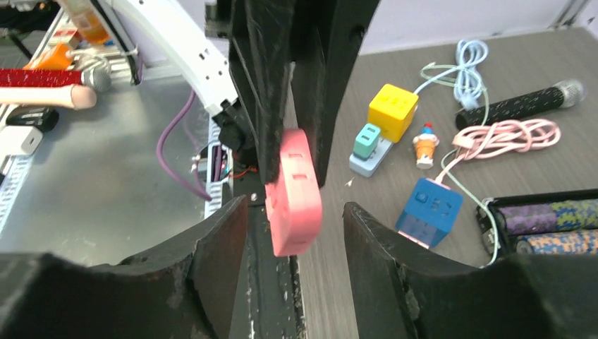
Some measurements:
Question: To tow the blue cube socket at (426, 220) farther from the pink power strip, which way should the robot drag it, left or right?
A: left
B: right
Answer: B: right

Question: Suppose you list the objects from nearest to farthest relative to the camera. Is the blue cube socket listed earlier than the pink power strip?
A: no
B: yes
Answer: A: no

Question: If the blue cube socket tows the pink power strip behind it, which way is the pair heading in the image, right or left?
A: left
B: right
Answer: B: right

